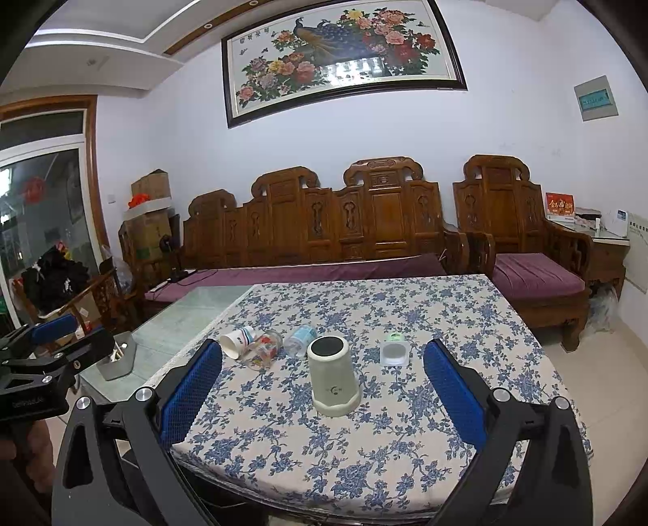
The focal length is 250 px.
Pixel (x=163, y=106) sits 1.8 m from the camera.
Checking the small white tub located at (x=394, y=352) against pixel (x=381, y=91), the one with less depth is the small white tub located at (x=394, y=352).
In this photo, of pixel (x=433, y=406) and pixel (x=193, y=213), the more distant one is pixel (x=193, y=213).
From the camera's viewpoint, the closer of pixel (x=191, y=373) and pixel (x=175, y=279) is pixel (x=191, y=373).
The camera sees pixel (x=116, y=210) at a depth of 1.8 m.
